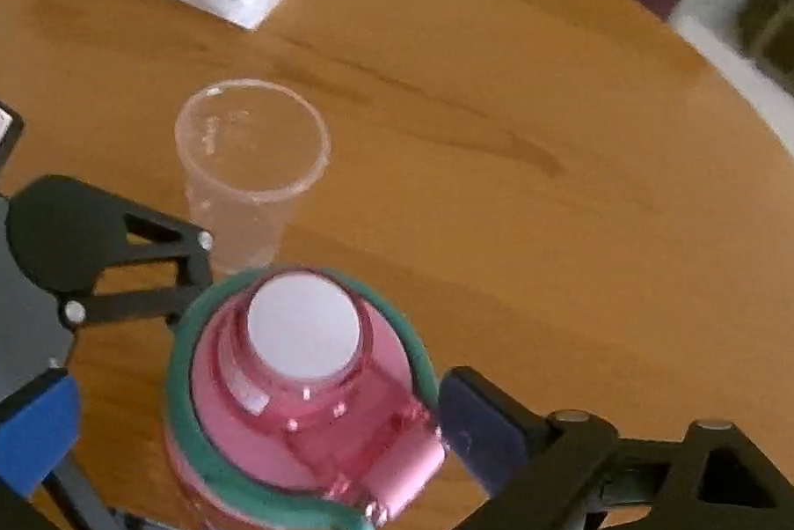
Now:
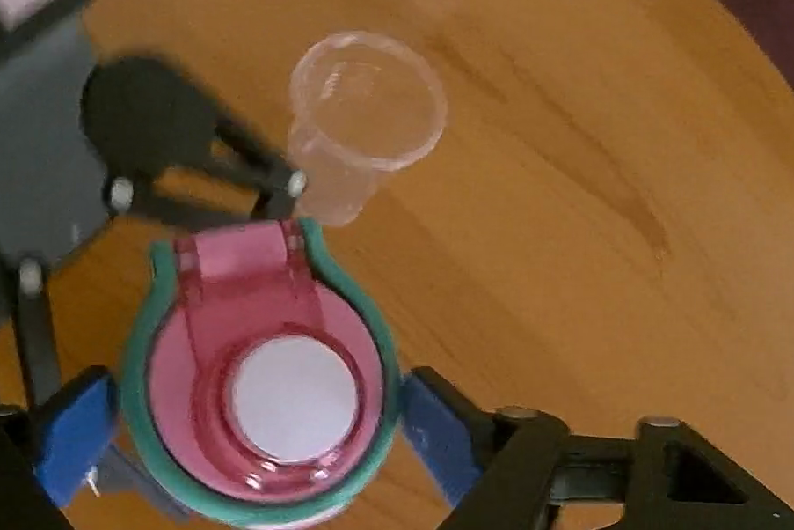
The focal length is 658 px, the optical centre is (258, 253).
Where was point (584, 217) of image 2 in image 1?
[476, 176]
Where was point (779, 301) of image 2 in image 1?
[682, 178]
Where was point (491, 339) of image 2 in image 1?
[438, 316]
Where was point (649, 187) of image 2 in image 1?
[524, 126]
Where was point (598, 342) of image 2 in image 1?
[534, 280]
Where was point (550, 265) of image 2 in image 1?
[463, 230]
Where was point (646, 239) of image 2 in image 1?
[540, 172]
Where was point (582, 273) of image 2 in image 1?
[495, 225]
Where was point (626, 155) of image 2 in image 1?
[492, 106]
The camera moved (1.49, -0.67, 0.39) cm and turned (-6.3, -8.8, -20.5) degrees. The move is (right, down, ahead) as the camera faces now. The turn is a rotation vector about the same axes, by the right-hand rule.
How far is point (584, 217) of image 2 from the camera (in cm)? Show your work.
Same point in image 1: (476, 176)
Lens distortion: too large to triangulate
Depth ≈ 38.6 cm
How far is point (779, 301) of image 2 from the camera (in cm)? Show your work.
Same point in image 1: (682, 178)
Lens distortion: too large to triangulate
Depth ≈ 38.9 cm
